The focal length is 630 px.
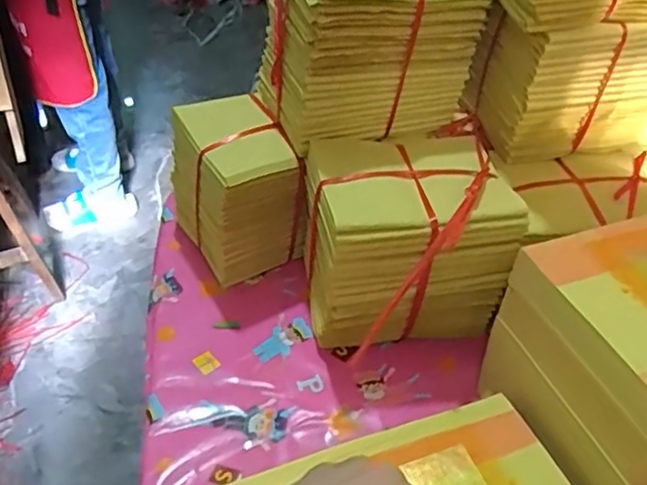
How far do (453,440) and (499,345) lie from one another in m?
0.087

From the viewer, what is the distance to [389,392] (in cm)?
56.0

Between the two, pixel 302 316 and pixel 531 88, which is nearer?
pixel 531 88

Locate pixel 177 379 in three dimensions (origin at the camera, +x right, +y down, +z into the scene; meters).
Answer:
(-0.126, 0.118, 0.565)

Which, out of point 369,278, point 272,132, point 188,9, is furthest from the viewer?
point 188,9

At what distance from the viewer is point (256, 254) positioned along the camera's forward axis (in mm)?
633

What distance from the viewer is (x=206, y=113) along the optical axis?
59.8cm

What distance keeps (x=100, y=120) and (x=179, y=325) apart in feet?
3.690

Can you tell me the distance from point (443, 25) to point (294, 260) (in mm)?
282

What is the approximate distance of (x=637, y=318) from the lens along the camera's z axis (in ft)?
1.411

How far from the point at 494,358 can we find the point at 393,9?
295 millimetres

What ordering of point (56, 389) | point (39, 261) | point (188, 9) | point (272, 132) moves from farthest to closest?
point (188, 9)
point (39, 261)
point (56, 389)
point (272, 132)

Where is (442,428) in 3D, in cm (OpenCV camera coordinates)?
(9.0, 13.9, 48.6)

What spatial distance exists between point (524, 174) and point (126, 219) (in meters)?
1.442

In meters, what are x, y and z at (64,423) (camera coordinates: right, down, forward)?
(-0.537, 0.373, 1.368)

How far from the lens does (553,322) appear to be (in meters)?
0.453

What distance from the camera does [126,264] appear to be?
5.566 feet

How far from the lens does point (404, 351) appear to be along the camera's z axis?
0.597 meters

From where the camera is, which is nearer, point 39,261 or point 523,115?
point 523,115

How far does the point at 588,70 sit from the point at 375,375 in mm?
329

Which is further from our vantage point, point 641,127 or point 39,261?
point 39,261

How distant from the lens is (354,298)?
1.756 ft

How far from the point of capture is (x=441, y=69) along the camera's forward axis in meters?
0.561
